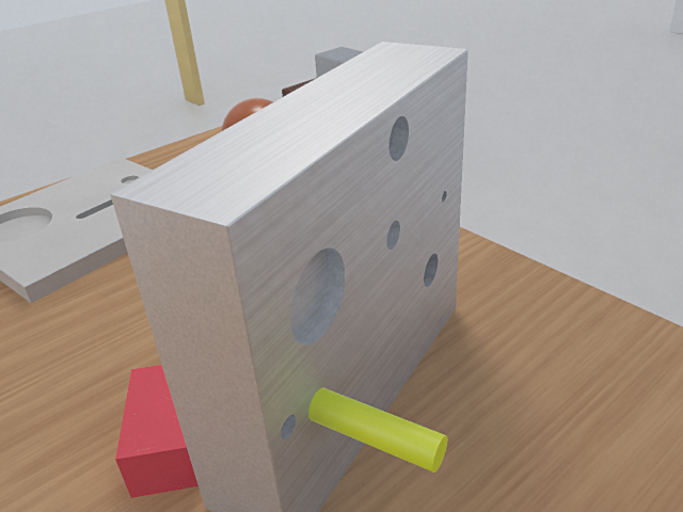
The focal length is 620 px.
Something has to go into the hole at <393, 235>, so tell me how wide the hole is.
around 0.5 inches
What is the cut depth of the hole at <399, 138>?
around 0.3 inches
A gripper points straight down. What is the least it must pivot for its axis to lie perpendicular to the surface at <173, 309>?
around 90 deg
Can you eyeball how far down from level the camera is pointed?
around 33 deg
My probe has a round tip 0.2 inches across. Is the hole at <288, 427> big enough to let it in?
yes
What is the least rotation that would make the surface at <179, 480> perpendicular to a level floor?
around 0 deg
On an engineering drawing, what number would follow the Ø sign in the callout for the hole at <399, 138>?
around 0.7 inches
